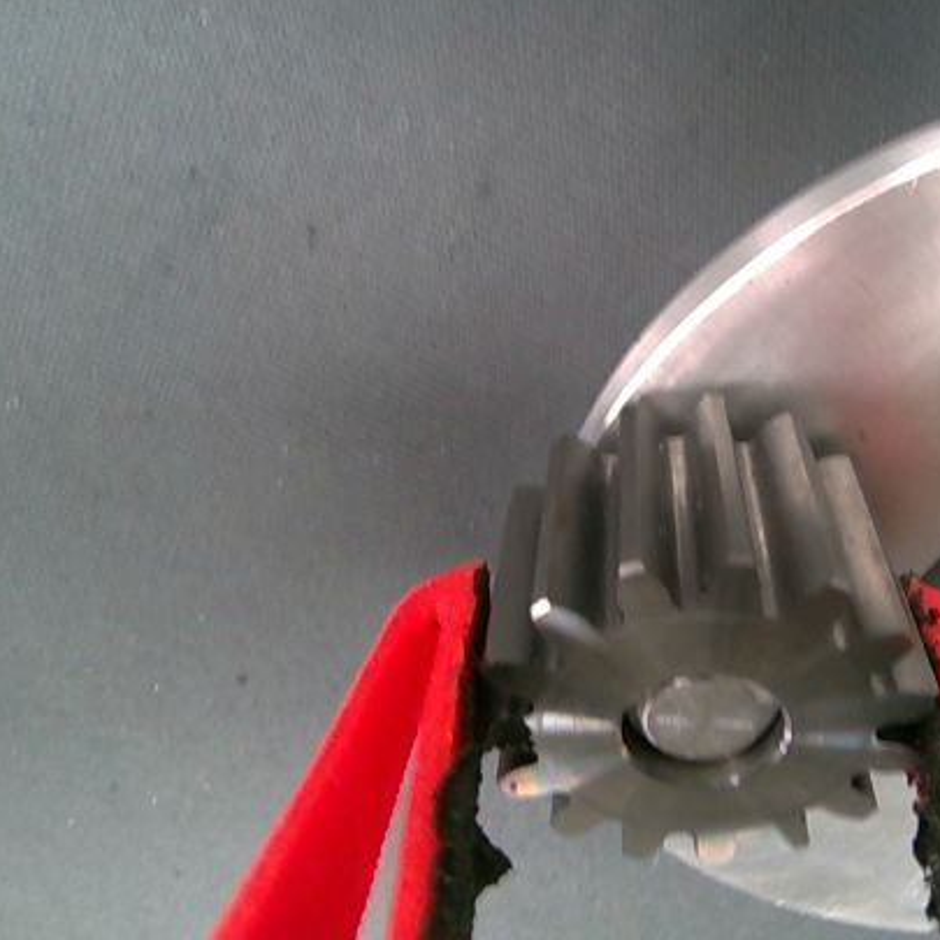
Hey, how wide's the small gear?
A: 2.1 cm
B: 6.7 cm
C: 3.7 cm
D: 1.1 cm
C: 3.7 cm
